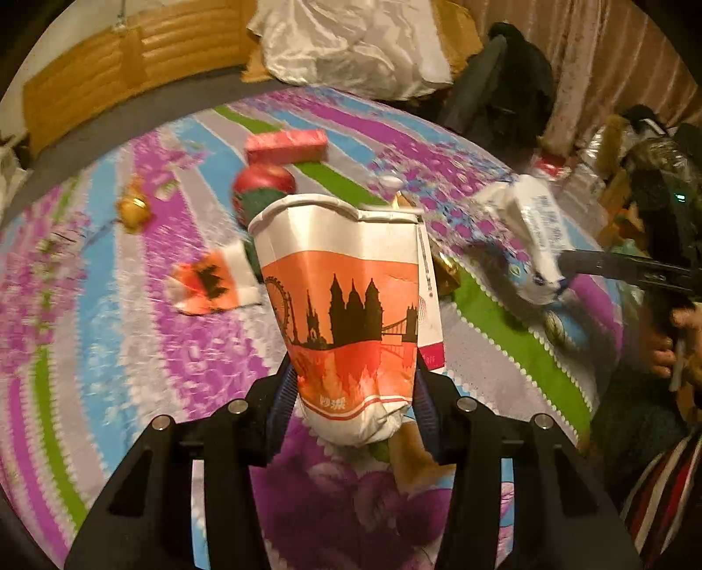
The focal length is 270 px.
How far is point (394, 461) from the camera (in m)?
0.138
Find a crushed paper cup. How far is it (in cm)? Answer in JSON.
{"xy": [347, 316], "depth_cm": 8.7}
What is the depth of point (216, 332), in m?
0.197
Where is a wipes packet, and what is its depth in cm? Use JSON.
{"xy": [535, 237], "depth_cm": 18.1}
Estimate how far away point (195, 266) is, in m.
0.199
